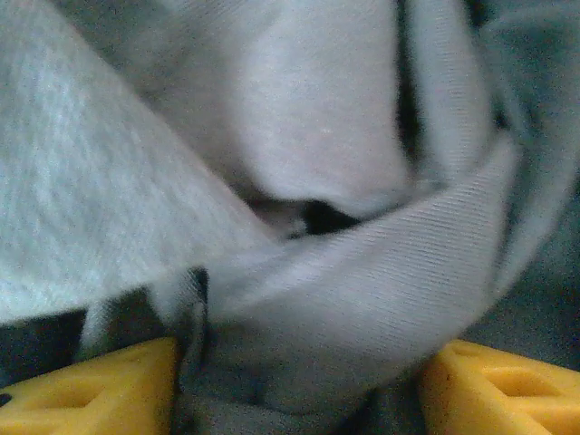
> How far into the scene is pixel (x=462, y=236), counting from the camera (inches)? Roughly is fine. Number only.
3
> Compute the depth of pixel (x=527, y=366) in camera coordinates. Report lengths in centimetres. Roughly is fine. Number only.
7
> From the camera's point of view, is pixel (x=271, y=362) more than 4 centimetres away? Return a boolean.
true
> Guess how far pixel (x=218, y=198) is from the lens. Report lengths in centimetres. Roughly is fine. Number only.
7
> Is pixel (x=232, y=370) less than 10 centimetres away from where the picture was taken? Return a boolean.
true
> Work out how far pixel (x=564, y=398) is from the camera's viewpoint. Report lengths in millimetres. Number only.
60
